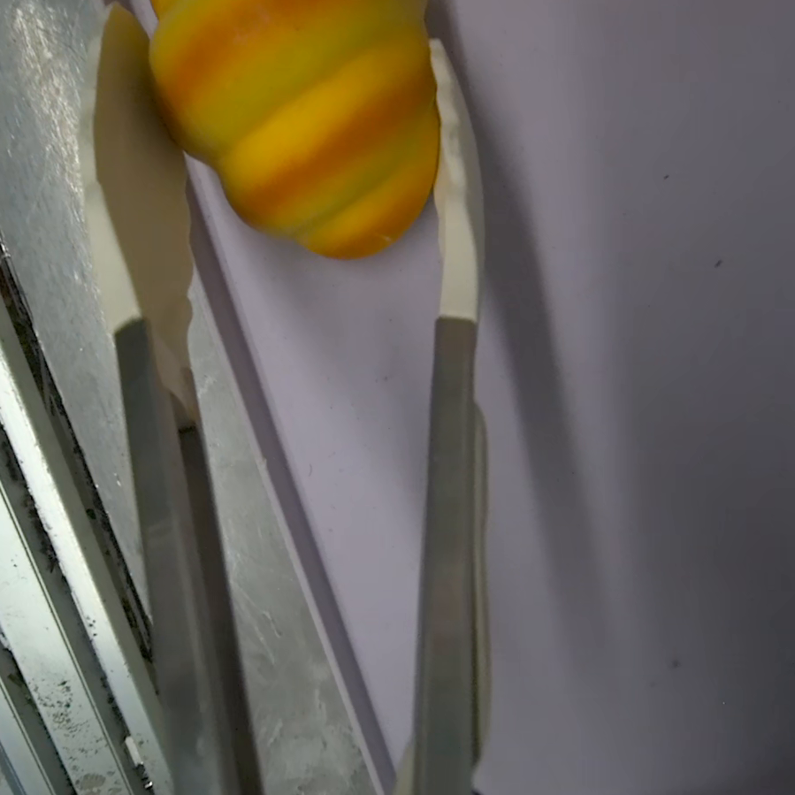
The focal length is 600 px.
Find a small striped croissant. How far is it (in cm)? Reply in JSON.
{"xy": [299, 107], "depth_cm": 12.6}
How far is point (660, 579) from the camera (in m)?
0.207
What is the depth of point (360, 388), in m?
0.188
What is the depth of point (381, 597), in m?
0.210
